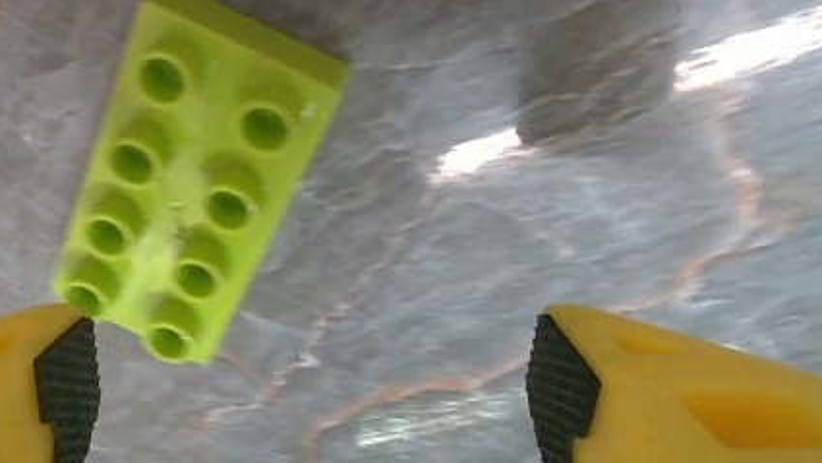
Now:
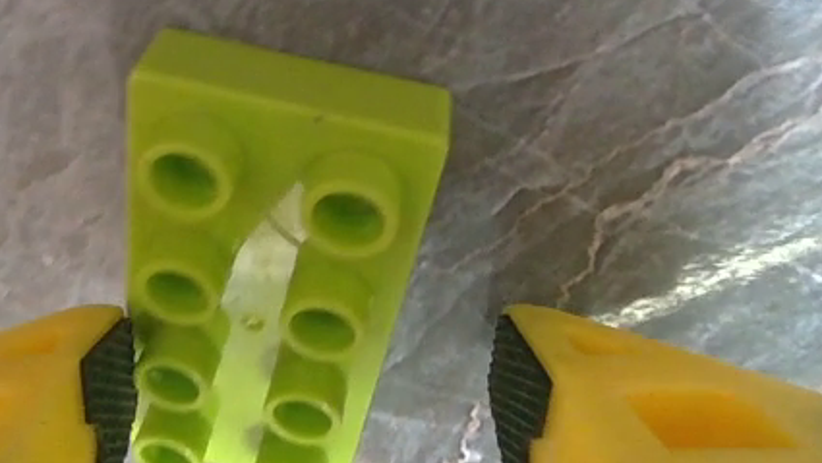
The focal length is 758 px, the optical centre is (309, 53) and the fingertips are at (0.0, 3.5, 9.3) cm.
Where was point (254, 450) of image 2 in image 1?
[151, 312]
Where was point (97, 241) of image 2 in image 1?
[72, 129]
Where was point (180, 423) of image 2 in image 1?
[104, 272]
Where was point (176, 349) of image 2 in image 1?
[118, 209]
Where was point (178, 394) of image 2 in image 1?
[111, 244]
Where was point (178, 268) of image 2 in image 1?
[137, 145]
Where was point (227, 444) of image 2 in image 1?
[132, 305]
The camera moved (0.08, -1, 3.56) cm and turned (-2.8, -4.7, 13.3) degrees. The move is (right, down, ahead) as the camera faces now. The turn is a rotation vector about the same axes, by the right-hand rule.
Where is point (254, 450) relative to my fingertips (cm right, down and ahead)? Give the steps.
Match in image 1: (151, 312)
Lens distortion: small
With the camera's turn undone = (151, 312) rotated by (2.8, 4.7, -13.3) degrees = (274, 291)
Shift in y = 291 - 450 = -159 px
Pixels from centre = 291 - 53 = 238 px
Depth = (focal length * move down - pixels from centre * move ahead) / shift = (758 * (-1) - 238 * 3.56) / (-159) = (-758 - 847.28) / (-159) = -1605.28 / (-159) = 10.1 cm
Right of the camera = (x - centre x) * depth / focal length = (254 - 309) * 10.1 / 758 = -0.7 cm
Down from the camera = (y - centre y) * depth / focal length = (450 - 53) * 10.1 / 758 = 5.3 cm
From the fingertips = (right, down, depth) - fingertips = (-0.7, 5.3, 10.1) - (0.0, 3.5, 9.3) = (-0.7, 1.8, 0.8) cm
Between the fingers? no
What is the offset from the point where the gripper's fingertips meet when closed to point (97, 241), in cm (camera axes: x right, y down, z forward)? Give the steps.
Match in image 1: (72, 129)
Lens distortion: small
With the camera's turn undone = (72, 129) rotated by (2.8, 4.7, -13.3) degrees = (158, 135)
Shift in y = 135 - 241 = -106 px
Pixels from centre = 135 - 53 = 82 px
Depth = (focal length * move down - pixels from centre * move ahead) / shift = (758 * (-1) - 82 * 3.56) / (-106) = (-758 - 291.92) / (-106) = -1049.92 / (-106) = 9.9 cm
Right of the camera = (x - centre x) * depth / focal length = (97 - 309) * 9.9 / 758 = -2.8 cm
Down from the camera = (y - centre y) * depth / focal length = (241 - 53) * 9.9 / 758 = 2.5 cm
From the fingertips = (right, down, depth) - fingertips = (-2.8, 2.5, 9.9) - (0.0, 3.5, 9.3) = (-2.8, -1.0, 0.6) cm
Between the fingers? maybe
